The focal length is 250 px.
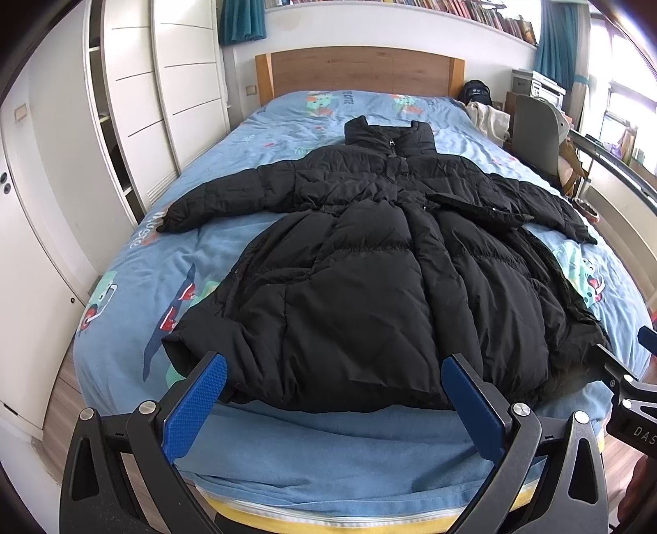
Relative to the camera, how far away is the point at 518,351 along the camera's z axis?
8.32 inches

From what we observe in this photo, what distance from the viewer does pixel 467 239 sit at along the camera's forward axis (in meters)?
0.316

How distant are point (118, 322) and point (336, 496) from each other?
1.461 feet

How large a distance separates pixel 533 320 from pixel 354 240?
0.843 feet

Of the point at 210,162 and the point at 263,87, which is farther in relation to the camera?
the point at 263,87

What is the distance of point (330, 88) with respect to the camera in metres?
1.493

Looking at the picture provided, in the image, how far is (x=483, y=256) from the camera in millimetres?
306

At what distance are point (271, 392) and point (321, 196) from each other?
33.9cm

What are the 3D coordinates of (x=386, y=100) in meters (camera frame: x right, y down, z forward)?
(0.338, -1.142, 1.293)

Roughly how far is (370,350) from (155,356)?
30.9 cm

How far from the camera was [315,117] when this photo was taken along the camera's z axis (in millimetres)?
1196

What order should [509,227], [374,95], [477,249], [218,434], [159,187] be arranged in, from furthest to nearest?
1. [374,95]
2. [159,187]
3. [509,227]
4. [477,249]
5. [218,434]

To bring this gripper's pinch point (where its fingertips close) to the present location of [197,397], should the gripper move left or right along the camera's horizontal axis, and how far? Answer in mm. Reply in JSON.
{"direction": "left", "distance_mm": 53}

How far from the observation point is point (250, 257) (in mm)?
367

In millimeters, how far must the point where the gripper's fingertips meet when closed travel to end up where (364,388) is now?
97

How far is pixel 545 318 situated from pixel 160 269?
67.2 cm

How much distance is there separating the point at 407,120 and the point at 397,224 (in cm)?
113.5

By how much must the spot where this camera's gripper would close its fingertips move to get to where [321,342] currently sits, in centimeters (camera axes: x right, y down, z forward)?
(-1.1, 2.5, 10.6)

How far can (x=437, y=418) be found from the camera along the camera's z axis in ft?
0.818

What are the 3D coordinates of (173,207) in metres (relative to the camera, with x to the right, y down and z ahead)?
(-0.382, -0.174, 0.501)

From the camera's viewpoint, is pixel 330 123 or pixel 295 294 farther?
pixel 330 123

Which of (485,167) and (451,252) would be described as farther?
(485,167)

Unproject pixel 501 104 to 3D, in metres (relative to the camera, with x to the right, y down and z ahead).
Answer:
(1.443, -1.495, 1.400)

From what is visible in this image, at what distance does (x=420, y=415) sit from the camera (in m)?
0.254

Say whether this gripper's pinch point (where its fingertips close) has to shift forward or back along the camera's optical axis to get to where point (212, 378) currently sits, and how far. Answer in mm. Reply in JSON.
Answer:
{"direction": "back", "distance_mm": 34}

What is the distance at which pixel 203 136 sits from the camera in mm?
1276

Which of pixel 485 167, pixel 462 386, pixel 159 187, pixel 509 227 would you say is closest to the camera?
pixel 462 386
